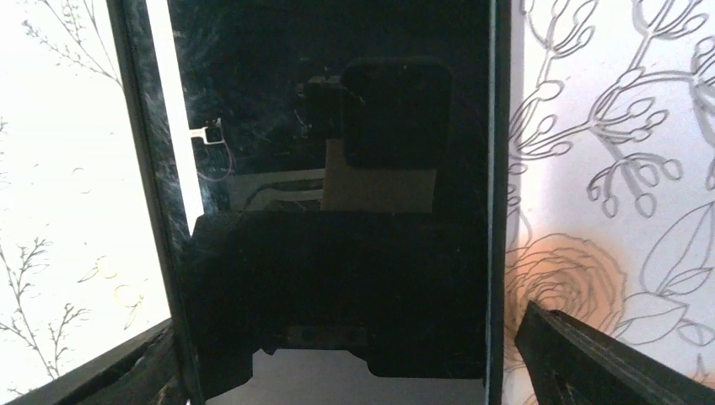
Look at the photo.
**Question:** distance from camera to point (260, 291), in centimetres?
**Answer:** 9.3

**Question:** What's the depth to point (104, 246), in centimetres?
**Answer:** 9.2

**Question:** Looking at this photo, what's the depth of point (28, 215), in centimetres?
**Answer:** 9.0

**Question:** how far is it point (512, 298) to point (260, 291)
Give it in centimetres.
**Answer:** 6.5

**Question:** From point (264, 148), how far is point (28, 215), in centimetres?
**Answer:** 6.3

**Question:** How much distance separates the camera from point (264, 148), in centimetres?
**Answer:** 8.5

**Question:** Camera distance of point (519, 347), in centimetres?
**Answer:** 9.5

**Question:** What's the depth of point (685, 83) in this frame, in centimetres?
**Answer:** 8.0

